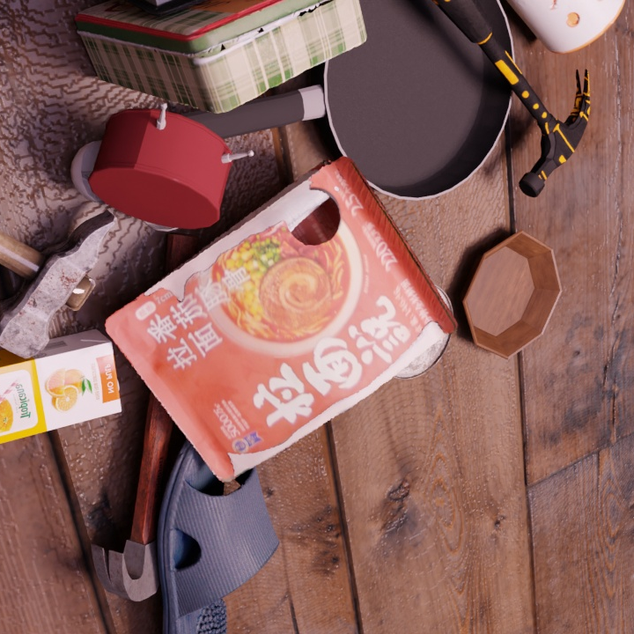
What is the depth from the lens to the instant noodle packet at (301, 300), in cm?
62.9
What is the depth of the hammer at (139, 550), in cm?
65.6
